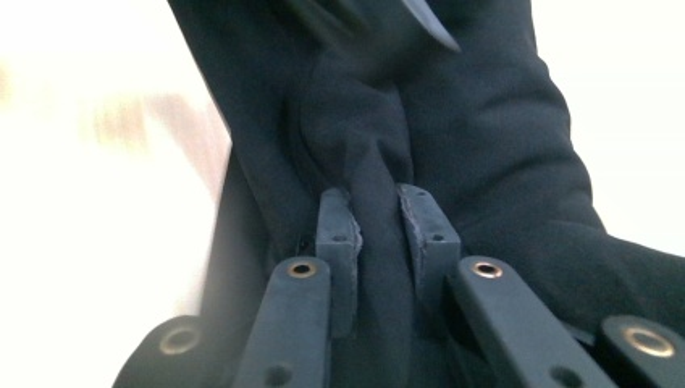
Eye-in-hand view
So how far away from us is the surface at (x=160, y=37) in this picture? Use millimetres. approximately 222 mm
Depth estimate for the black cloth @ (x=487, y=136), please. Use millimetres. approximately 144 mm
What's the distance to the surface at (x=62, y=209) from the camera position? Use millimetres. approximately 155 mm
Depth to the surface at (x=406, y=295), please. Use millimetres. approximately 84 mm
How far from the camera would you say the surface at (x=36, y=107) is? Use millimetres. approximately 184 mm
